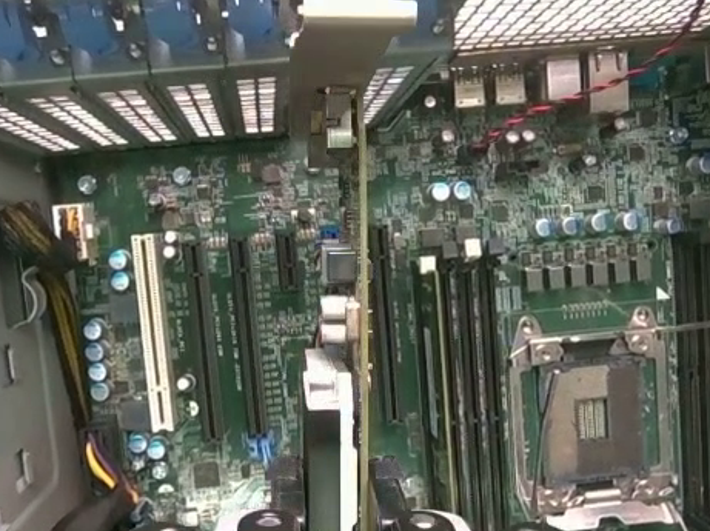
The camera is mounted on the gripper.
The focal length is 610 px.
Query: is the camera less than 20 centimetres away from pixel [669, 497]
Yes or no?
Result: No.
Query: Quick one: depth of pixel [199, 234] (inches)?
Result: Approx. 10.5 inches.
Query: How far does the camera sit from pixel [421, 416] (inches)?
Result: Approx. 11.1 inches.
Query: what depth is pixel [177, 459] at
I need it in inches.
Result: Approx. 10.5 inches.
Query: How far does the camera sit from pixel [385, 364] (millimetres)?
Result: Approx. 278 millimetres.
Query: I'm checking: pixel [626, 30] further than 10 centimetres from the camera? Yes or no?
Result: Yes.
